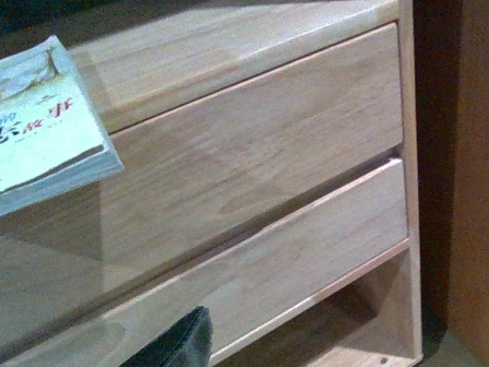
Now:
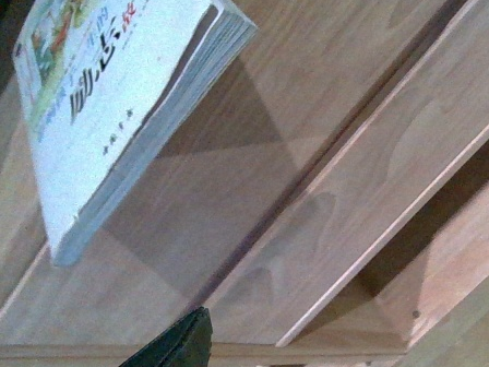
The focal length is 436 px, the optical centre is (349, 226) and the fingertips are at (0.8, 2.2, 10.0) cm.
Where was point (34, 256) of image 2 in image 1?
out of view
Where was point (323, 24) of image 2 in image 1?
[172, 191]
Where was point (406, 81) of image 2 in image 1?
[221, 255]
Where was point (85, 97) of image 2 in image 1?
out of view
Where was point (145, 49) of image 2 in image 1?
[35, 149]
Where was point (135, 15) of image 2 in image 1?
[39, 128]
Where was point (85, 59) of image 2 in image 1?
out of view
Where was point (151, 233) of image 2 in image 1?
out of view
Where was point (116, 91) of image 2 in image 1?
out of view
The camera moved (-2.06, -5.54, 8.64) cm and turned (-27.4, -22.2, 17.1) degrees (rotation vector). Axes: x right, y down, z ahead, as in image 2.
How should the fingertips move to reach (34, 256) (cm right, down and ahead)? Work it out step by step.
Same point in image 1: out of view, so can't triangulate
Depth by eye ≈ 27.2 cm
Right of the camera ≈ -19.9 cm
Down from the camera ≈ 1.9 cm
Offset = (right, down, depth) - fingertips = (-19.9, 1.9, 27.2) - (0.8, 2.2, 10.0) = (-20.7, -0.3, 17.2) cm
Between the fingers? no
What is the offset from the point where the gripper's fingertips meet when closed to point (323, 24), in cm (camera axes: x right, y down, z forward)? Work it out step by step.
Same point in image 1: (172, 191)
Lens distortion: small, but the parallax is too slight for a reliable depth
Depth by eye ≈ 25.9 cm
Right of the camera = (x - centre x) · depth / focal length = (323 - 349) · 25.9 / 436 = -1.5 cm
Down from the camera = (y - centre y) · depth / focal length = (24 - 226) · 25.9 / 436 = -12.0 cm
Offset = (right, down, depth) - fingertips = (-1.5, -12.0, 25.9) - (0.8, 2.2, 10.0) = (-2.3, -14.2, 15.9) cm
Between the fingers? no
